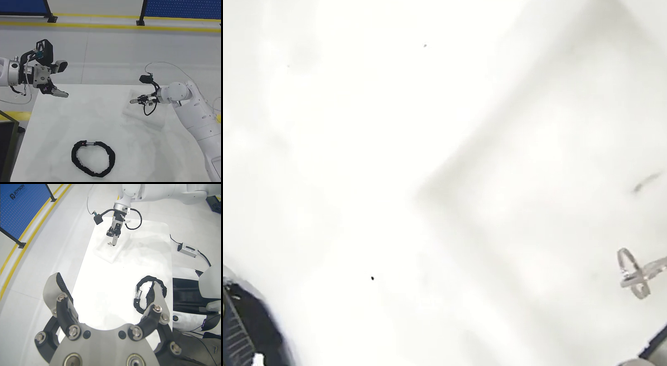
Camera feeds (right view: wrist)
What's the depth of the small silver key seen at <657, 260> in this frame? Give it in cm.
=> 18 cm
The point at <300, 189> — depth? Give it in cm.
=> 31 cm
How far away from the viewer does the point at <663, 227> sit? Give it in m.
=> 0.18 m
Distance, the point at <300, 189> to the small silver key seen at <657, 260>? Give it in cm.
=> 25 cm
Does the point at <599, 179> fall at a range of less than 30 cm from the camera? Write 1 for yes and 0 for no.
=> 1
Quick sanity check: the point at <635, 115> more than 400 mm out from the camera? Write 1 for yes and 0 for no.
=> 0
